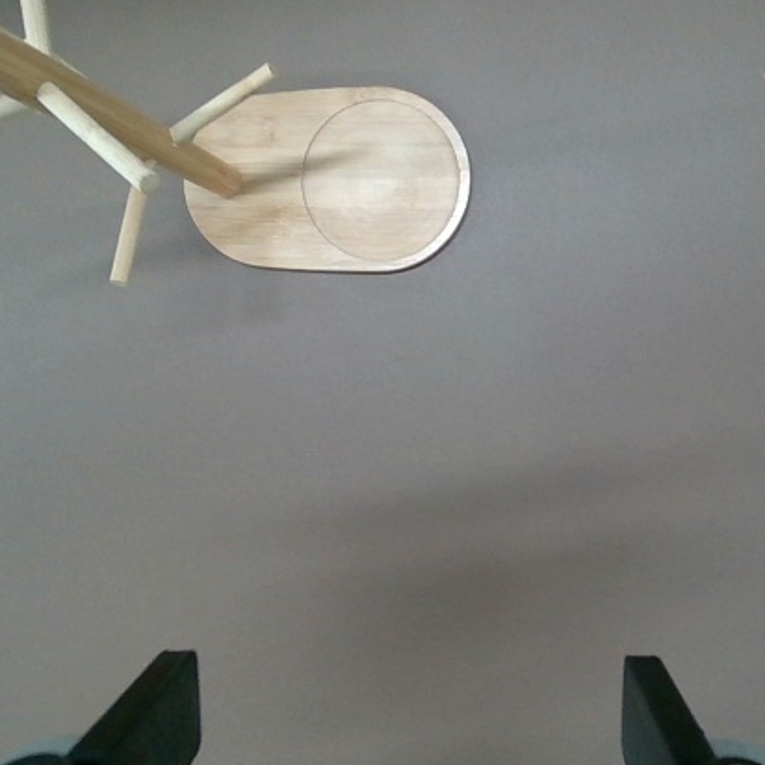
The sideways and vertical offset from the gripper's axis to the light wooden board seen at (355, 173) is 6.8 cm to the left and 19.6 cm up.
